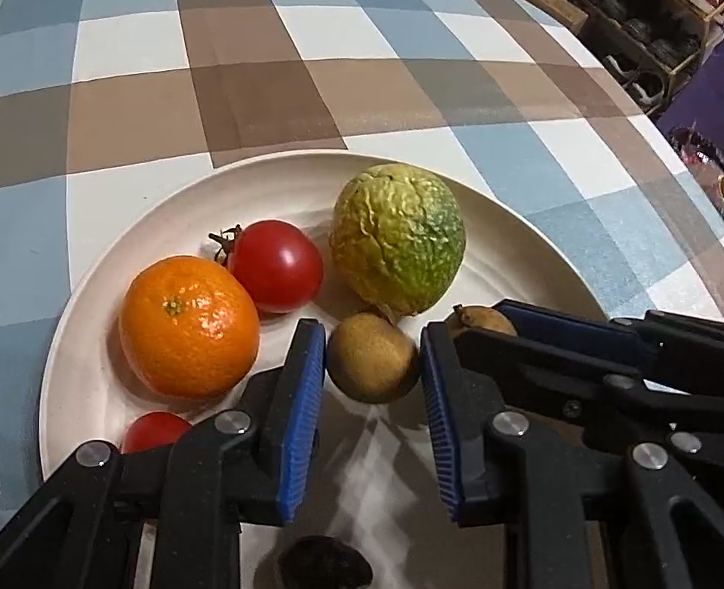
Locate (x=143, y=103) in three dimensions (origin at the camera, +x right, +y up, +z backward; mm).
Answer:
(-106, 88, -192)

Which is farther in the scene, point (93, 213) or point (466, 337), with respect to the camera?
point (93, 213)

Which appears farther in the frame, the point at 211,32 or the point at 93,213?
the point at 211,32

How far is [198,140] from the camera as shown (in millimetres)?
191

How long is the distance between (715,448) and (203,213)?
0.163 metres

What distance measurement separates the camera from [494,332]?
0.404ft

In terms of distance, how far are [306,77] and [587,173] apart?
0.593 feet

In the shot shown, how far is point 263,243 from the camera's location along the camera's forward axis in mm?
141

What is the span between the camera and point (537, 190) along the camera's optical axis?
23.6 cm

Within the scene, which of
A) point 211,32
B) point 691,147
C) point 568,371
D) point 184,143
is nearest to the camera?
point 568,371

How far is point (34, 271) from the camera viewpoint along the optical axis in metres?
0.141

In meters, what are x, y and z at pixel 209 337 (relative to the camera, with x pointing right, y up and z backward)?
(-0.040, -0.012, -0.117)

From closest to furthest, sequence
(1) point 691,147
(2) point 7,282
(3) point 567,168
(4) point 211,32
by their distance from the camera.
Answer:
1. (2) point 7,282
2. (4) point 211,32
3. (3) point 567,168
4. (1) point 691,147

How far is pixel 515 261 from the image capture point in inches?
7.28

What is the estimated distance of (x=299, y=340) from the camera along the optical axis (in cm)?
11.8

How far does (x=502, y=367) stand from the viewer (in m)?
0.122

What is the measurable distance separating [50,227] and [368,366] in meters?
0.133

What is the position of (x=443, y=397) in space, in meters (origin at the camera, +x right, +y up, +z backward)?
(0.017, -0.023, -0.099)

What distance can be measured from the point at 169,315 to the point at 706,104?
140.3 centimetres

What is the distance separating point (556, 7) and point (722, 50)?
0.545 metres

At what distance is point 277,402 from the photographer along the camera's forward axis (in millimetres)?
94

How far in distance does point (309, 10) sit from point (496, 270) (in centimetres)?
21.4

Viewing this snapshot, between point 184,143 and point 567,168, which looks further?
point 567,168
